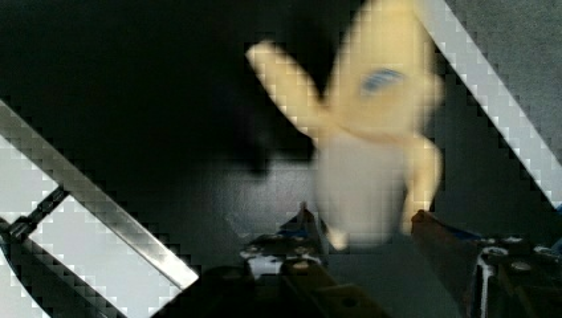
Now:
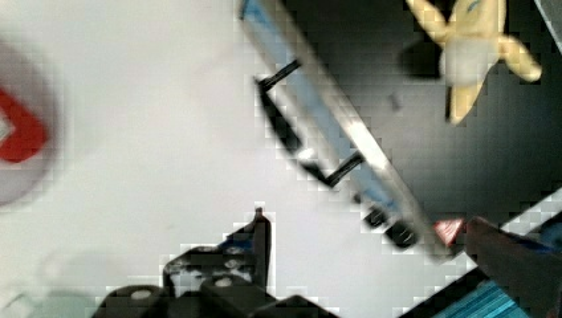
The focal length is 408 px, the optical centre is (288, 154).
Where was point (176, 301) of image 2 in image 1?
on the gripper
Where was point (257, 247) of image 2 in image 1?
on the gripper
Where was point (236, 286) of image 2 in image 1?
on the gripper
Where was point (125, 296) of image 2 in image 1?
on the gripper
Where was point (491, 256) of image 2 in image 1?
on the gripper
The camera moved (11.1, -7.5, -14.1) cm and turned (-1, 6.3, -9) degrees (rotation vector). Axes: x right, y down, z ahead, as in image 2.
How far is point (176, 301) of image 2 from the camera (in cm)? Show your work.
Same point in image 1: it moves with the camera, so can't triangulate
Depth by eye ≈ 10.1 cm
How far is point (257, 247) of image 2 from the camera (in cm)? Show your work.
Same point in image 1: it moves with the camera, so can't triangulate
Depth by eye ≈ 12.5 cm
